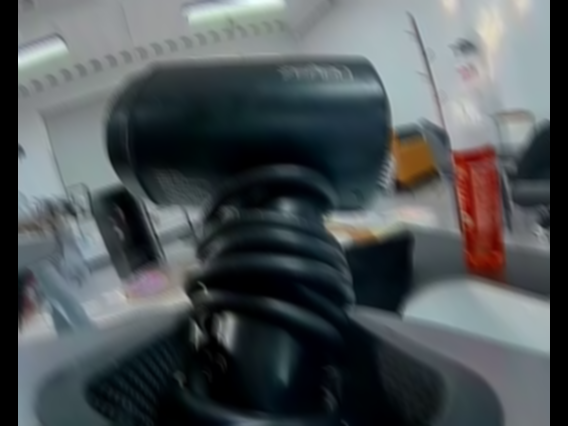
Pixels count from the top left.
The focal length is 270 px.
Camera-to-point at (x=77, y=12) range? Depth: 169cm.
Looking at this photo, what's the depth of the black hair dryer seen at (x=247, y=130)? Close to 10cm.
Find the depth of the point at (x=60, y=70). The point at (x=60, y=70) sits about 289cm away.
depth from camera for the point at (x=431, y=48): Looks like 243cm.
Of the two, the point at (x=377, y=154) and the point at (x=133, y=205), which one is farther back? My answer is the point at (x=133, y=205).
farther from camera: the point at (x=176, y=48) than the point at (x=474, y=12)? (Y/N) Y.
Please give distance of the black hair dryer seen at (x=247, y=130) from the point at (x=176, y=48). Roughly 480cm in a straight line.
